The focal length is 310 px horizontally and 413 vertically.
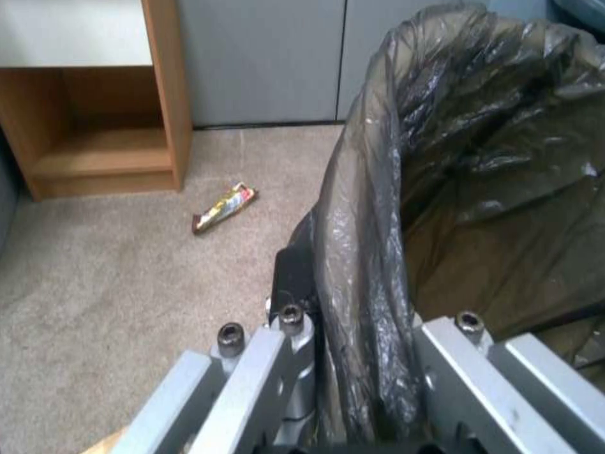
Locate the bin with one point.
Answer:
[493, 189]

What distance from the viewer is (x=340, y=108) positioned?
120.6cm

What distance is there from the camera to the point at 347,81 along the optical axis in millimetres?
1153

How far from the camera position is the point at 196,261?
76.5 centimetres

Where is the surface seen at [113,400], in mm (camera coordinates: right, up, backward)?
(-332, -229, -545)

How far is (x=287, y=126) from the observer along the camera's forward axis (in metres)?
1.216

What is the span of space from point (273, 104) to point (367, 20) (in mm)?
387

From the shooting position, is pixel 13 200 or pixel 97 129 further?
pixel 97 129

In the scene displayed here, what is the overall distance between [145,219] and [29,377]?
37.4cm

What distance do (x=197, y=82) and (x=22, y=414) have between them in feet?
2.771

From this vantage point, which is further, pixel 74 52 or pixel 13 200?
pixel 13 200

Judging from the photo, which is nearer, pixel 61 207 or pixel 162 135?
pixel 61 207

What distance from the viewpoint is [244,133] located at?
116.8cm

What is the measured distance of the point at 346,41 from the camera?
108.2 cm

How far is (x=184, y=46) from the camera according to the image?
3.361ft

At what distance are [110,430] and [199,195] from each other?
524 mm

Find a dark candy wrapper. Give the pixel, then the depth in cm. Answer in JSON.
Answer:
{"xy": [224, 207], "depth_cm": 85.5}

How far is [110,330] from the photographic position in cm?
62.8

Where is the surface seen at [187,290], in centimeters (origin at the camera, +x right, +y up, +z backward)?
(-25.8, -10.8, -70.7)
